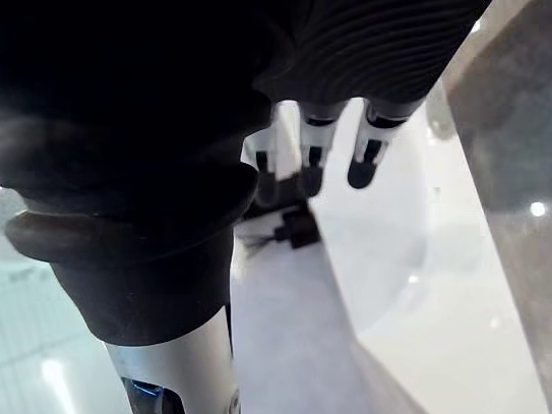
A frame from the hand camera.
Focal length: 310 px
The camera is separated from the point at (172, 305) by 0.065 meters.
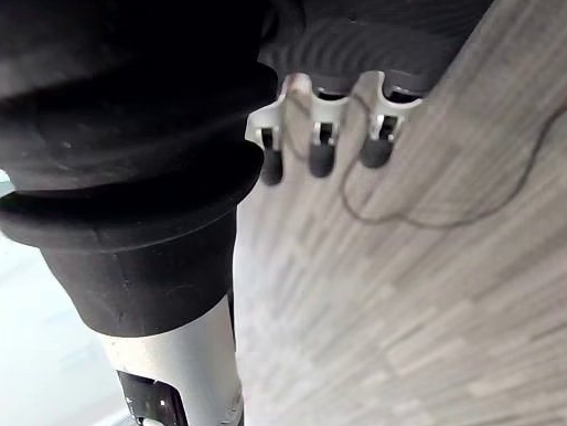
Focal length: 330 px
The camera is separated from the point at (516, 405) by 0.710 meters.
